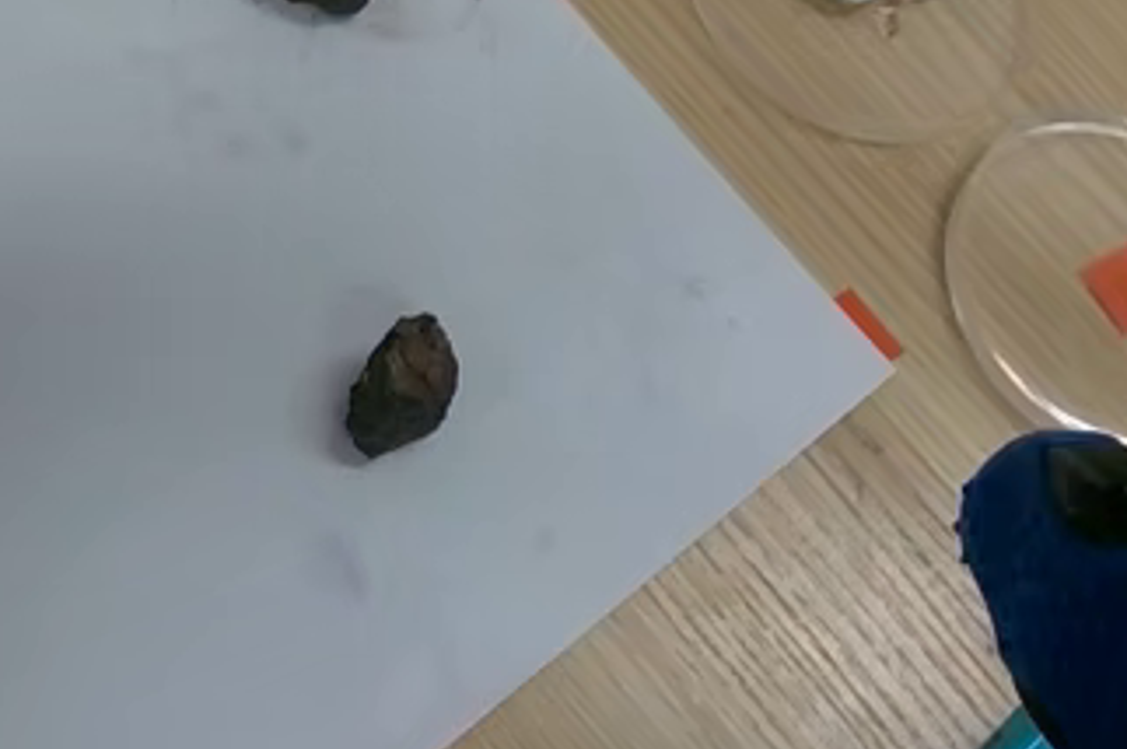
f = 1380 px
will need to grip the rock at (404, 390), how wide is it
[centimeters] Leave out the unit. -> 1.8
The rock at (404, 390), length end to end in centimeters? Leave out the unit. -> 2.9
